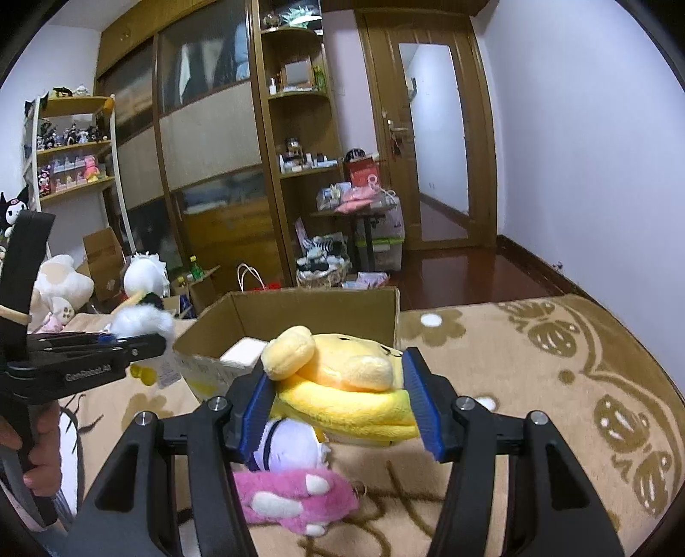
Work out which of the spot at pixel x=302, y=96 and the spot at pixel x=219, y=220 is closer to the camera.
spot at pixel x=302, y=96
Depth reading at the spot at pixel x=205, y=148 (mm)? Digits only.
1158
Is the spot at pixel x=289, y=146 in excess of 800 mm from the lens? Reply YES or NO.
YES
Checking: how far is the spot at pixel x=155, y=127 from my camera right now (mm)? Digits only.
1088
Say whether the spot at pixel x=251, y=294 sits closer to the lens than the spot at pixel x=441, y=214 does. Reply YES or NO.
YES
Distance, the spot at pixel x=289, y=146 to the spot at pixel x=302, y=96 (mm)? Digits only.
303
